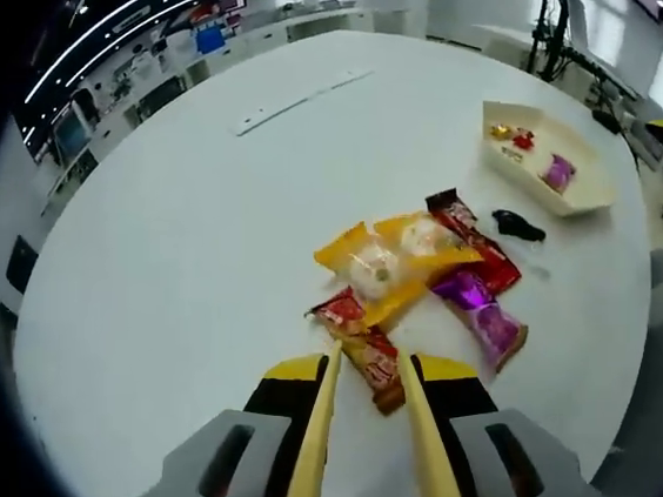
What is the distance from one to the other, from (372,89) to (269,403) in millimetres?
425

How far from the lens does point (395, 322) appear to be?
0.512ft

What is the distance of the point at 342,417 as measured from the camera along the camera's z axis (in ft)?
0.425

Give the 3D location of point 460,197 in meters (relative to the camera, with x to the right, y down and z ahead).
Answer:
(0.116, -0.047, 0.202)

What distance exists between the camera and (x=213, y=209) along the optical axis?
24.6 centimetres

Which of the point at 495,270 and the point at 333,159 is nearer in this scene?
the point at 495,270

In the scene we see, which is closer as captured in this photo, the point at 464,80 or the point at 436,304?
the point at 436,304

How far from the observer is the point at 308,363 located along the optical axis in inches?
3.86

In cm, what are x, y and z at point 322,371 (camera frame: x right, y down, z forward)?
(-0.5, 5.0, 9.2)

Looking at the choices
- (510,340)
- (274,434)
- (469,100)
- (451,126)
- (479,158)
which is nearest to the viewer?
(274,434)

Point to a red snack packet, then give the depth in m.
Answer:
[369,350], 0.139 m

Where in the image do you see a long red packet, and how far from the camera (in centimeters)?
(475, 240), 16.3 centimeters

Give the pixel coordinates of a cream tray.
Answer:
[583,201]

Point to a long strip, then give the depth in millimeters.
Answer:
(301, 101), 354 millimeters

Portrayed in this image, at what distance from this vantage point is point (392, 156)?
0.797 feet

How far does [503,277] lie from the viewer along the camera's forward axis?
5.81 inches

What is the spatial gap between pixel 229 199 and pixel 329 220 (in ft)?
0.391

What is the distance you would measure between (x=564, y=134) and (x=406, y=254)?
1.100 ft

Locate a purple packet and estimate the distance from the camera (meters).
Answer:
(491, 322), 0.125 meters

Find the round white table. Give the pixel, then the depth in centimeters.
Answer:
[207,242], 22.3 centimeters

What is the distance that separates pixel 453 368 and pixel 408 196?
0.162 meters

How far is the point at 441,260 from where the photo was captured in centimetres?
14.2

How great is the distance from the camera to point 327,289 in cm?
17.8
